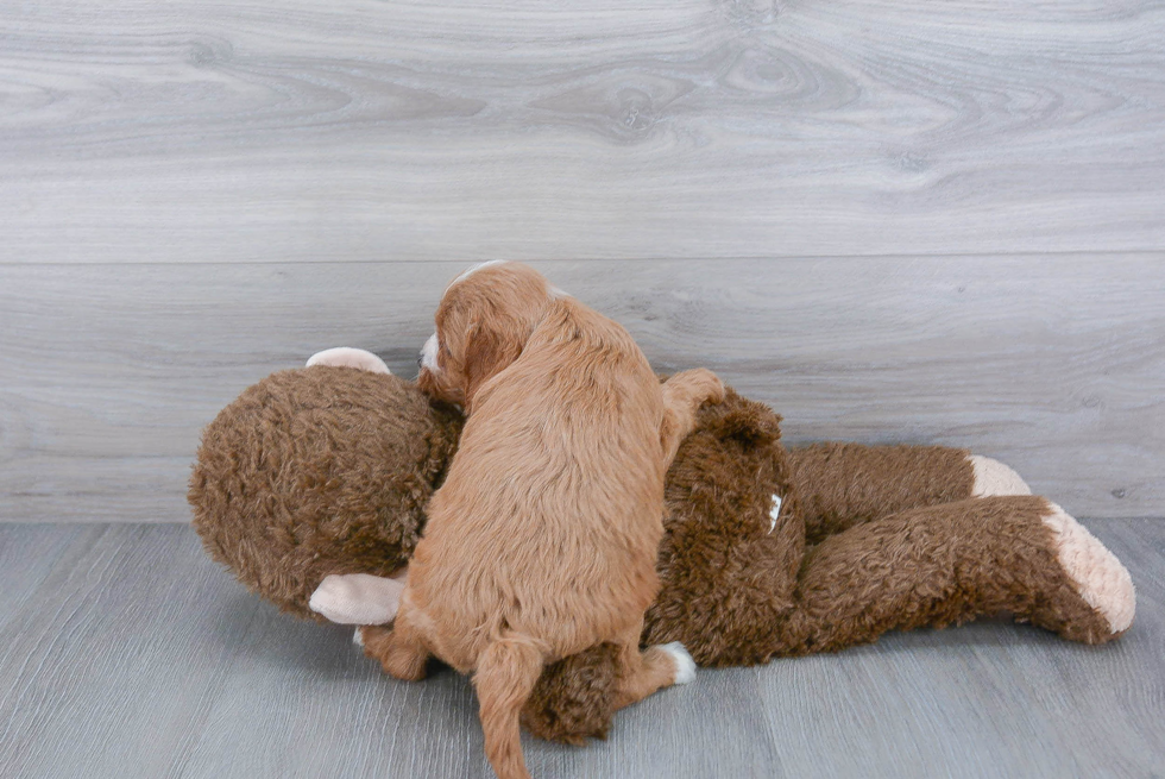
Prompt: How far away from the viewer does the brown teddy bear sit?
(1) 33.7 in (2) 70.7 in (3) 16.1 in (4) 7.7 in
Response: 1

Prompt: Hey, how wide's the brown teddy bear?
(1) 13.8 in (2) 9.3 in
Response: 2

Prompt: What is the longest dimension of the brown teddy bear?
(1) 39.4 in (2) 25.2 in (3) 16.1 in
Response: 2

